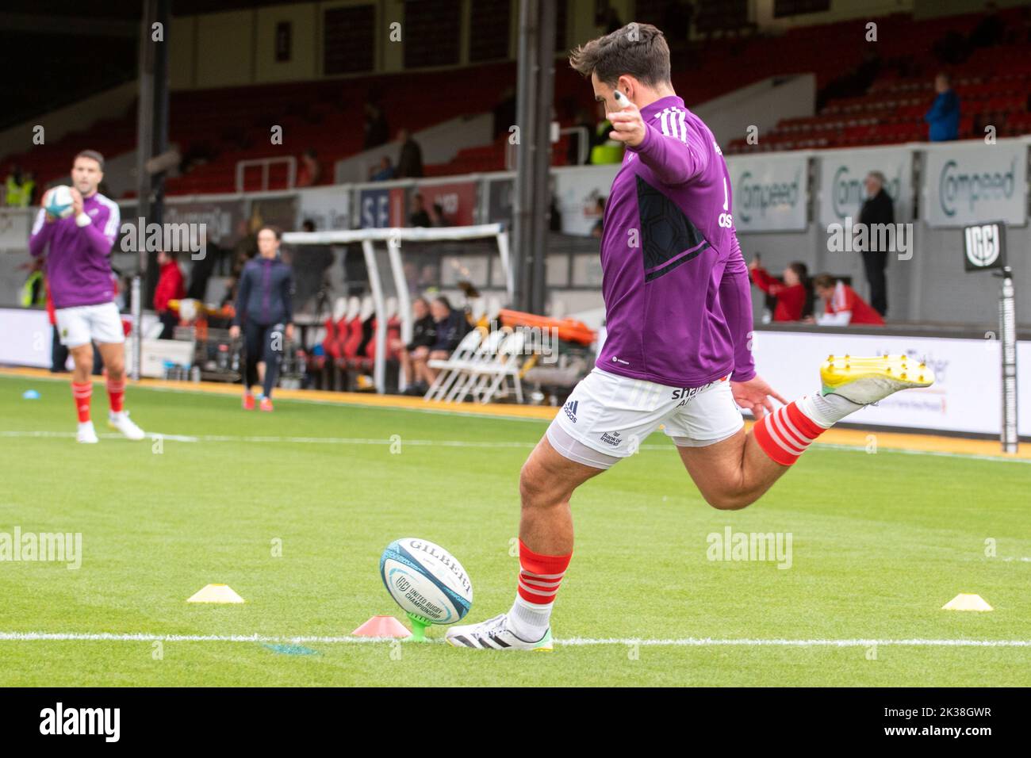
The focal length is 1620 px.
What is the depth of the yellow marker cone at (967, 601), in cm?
672.3
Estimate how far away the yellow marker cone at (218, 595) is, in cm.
656.2
